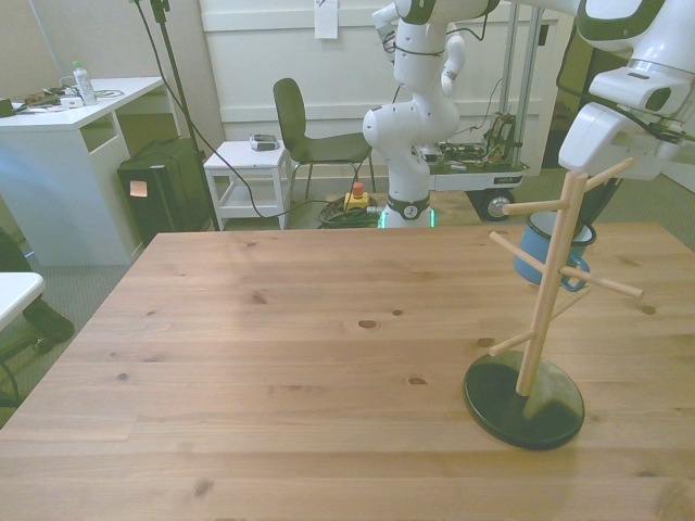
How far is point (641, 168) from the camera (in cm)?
54.2
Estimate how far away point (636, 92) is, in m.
0.44
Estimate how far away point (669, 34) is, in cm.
44.7
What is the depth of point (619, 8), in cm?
47.4
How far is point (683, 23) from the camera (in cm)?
43.5
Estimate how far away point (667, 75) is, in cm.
45.2
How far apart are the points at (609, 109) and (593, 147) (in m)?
0.04
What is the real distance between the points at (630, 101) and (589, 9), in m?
0.15
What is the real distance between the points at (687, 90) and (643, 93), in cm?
6.4
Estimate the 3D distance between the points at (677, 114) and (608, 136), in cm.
8.5
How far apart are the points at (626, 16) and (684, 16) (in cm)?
5.6
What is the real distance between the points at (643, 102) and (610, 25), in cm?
11.8
